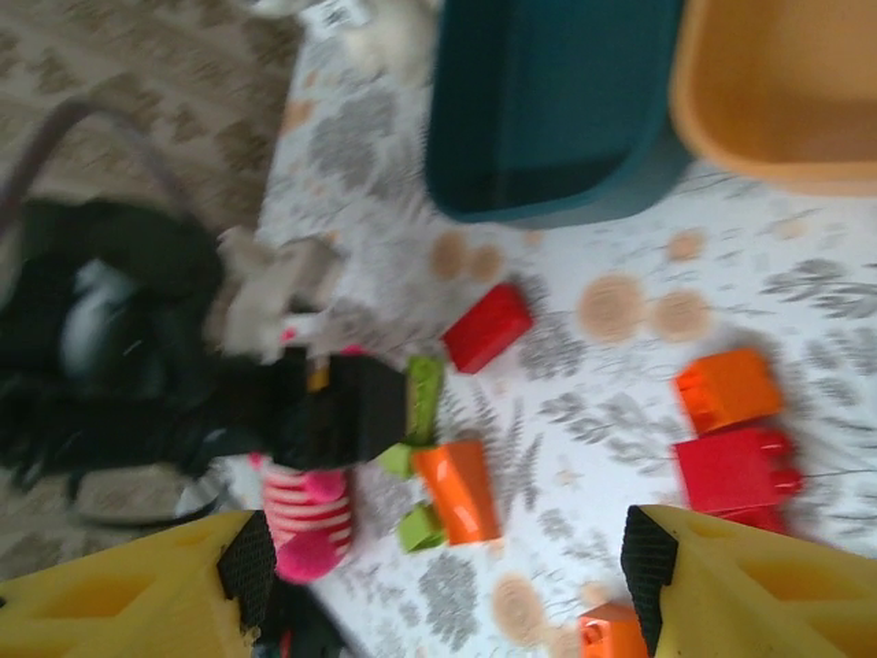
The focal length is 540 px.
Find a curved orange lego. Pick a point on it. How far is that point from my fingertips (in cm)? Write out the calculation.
Where the fingertips would meet: at (449, 532), depth: about 9.3 cm
Curved orange lego: at (452, 469), depth: about 34.4 cm
Forward = object depth - fingertip depth = 34.4 - 9.3 = 25.1 cm
Right of the fingertips: about 0.5 cm
Down from the fingertips: about 5.5 cm
Distance = sqrt(forward^2 + right^2 + down^2) = sqrt(25.1^2 + 0.5^2 + 5.5^2) = 25.7 cm
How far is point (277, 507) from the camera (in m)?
0.43
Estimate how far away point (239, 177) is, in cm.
71.2
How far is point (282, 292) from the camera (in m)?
0.28
